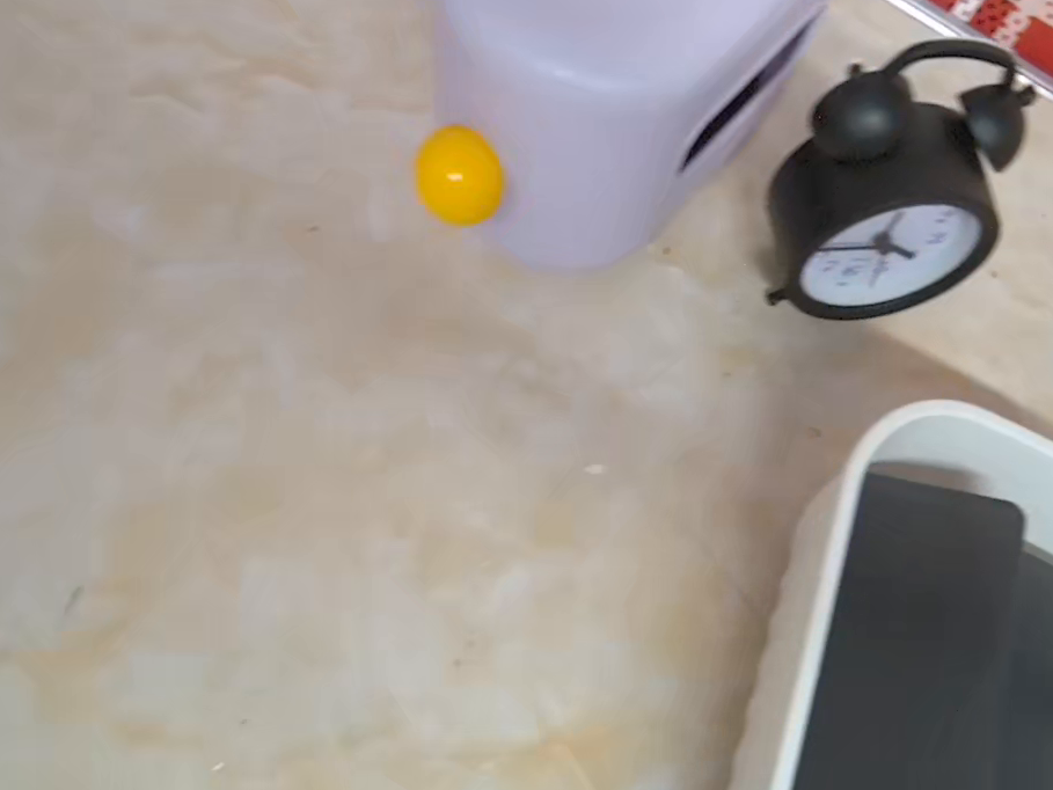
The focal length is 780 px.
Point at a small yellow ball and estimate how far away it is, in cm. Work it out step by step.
Pixel: (460, 169)
Endpoints: (416, 176), (502, 176)
Size in the image = 502 - 416 = 86 px
Physical size ~ 2.8 cm
Distance = focal length * physical size / size in the image = 780 * 2.8 / 86 = 25.4 cm
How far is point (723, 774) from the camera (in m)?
0.279
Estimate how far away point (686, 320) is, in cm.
33.7
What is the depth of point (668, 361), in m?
0.328
